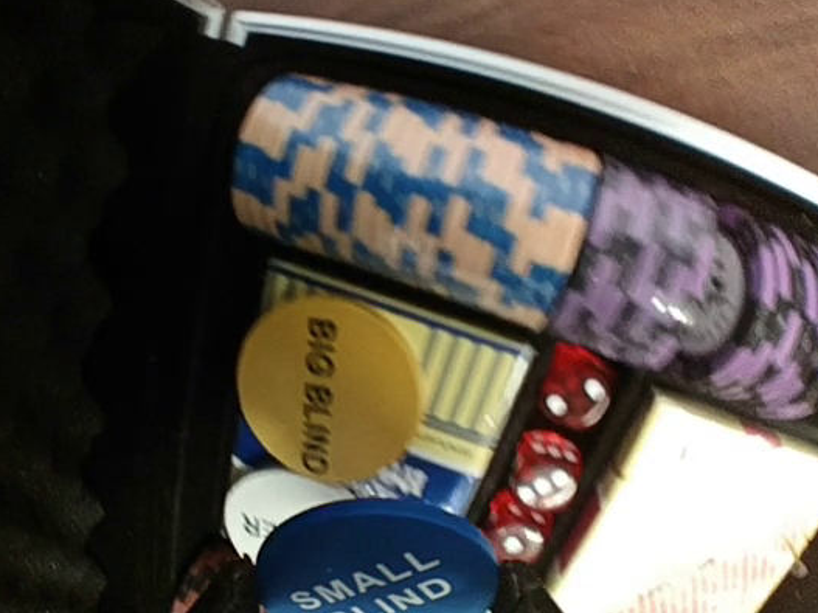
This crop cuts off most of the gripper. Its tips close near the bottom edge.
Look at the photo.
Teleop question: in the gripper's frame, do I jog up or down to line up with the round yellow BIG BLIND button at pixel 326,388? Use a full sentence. In the gripper's own frame, the vertical direction toward the round yellow BIG BLIND button at pixel 326,388 is up.
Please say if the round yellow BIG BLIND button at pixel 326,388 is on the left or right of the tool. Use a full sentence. In the photo, the round yellow BIG BLIND button at pixel 326,388 is found to the left of the gripper.
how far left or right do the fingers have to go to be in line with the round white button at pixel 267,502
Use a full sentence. Measured sideways from the fingers, the position of the round white button at pixel 267,502 is 3.0cm to the left.
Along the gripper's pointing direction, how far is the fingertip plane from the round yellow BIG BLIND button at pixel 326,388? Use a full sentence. The along-axis distance from the fingertips to the round yellow BIG BLIND button at pixel 326,388 works out to 4.1cm.
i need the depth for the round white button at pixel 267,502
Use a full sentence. The round white button at pixel 267,502 has a depth from the camera of 13.6cm.
